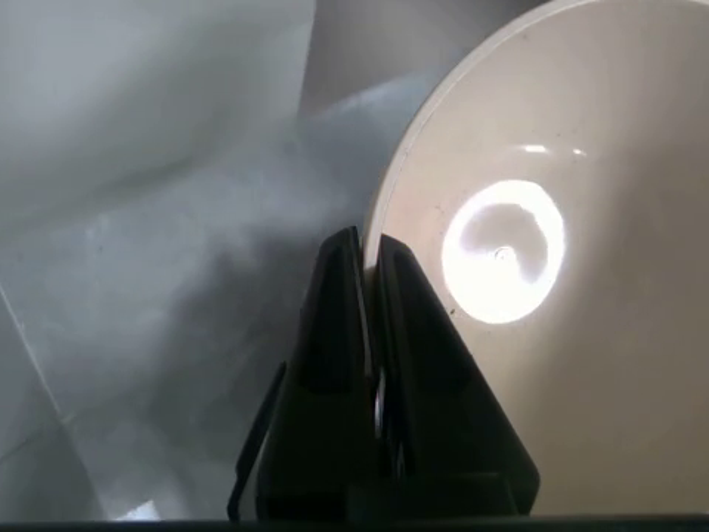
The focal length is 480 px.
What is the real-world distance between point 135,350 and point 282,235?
0.258m

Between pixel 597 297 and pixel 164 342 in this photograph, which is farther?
pixel 164 342

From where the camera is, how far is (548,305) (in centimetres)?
17.5

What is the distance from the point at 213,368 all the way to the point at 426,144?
0.609 metres

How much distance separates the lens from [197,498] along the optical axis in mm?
688

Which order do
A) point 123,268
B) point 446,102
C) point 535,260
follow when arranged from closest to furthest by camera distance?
point 446,102
point 535,260
point 123,268

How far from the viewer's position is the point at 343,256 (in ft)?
0.329

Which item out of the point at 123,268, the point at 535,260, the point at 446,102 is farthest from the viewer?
the point at 123,268

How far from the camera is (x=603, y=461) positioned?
5.95 inches

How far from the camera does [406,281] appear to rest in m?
0.094

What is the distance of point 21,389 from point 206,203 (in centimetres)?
33.6

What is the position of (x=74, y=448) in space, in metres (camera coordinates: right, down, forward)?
(-0.392, 0.256, 0.646)

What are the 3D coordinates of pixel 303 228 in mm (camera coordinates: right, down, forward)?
(-72, -53, 672)

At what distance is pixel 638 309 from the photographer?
0.553ft

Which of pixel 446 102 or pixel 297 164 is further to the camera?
pixel 297 164

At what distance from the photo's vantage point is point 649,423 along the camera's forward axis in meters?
0.155

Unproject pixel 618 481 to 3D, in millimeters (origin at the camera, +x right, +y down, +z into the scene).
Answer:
(79, 64, 146)

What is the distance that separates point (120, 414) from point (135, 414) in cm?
2.0

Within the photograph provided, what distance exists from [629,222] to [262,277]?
55.0cm

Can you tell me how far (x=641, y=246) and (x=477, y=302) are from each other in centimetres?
5.8

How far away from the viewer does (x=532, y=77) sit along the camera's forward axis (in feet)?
0.436

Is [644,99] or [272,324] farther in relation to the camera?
[272,324]

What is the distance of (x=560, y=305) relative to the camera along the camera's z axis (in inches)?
6.88
